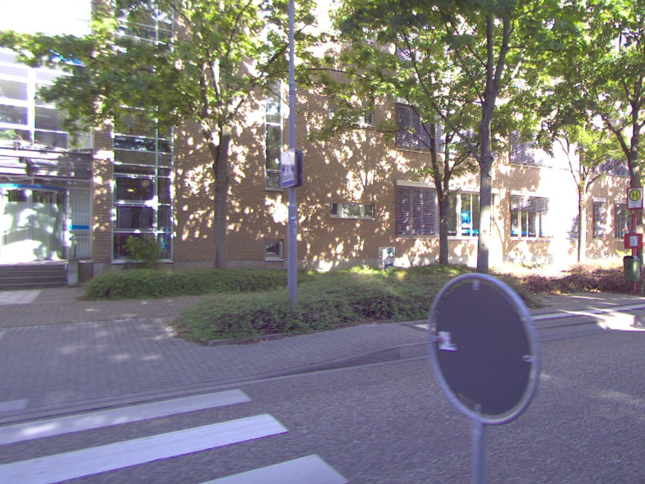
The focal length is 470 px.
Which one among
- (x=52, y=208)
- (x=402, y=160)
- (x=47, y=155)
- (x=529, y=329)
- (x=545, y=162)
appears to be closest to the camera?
(x=529, y=329)

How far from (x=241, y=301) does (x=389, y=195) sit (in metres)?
14.5

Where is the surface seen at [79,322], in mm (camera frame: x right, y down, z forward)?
(-4167, 1330, 8590)

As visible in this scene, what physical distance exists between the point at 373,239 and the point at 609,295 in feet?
35.5

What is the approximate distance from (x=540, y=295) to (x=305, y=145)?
11390 mm

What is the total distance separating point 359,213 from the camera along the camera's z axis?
20.7m

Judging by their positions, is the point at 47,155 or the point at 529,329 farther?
the point at 47,155

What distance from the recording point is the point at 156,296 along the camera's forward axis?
38.0 ft

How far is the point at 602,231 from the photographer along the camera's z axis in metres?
28.4

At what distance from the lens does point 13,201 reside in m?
18.7

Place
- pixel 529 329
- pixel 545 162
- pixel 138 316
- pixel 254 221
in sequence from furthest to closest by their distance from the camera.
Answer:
pixel 545 162 → pixel 254 221 → pixel 138 316 → pixel 529 329

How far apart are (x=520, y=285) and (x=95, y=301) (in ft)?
31.6

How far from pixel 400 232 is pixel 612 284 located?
10035mm

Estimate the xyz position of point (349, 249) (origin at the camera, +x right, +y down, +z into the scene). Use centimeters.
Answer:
(123, 29, 2037)

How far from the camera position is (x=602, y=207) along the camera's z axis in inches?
1120

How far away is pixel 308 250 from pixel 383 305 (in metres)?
11.0

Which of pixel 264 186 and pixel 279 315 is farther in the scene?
pixel 264 186

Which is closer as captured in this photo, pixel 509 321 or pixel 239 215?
pixel 509 321

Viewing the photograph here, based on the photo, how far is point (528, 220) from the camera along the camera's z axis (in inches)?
1031

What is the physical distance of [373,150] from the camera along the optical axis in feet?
68.5

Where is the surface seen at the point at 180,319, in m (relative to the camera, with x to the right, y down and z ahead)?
(-2.54, 1.34, 8.79)

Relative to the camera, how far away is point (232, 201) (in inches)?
696

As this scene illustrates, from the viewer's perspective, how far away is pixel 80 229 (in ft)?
68.0
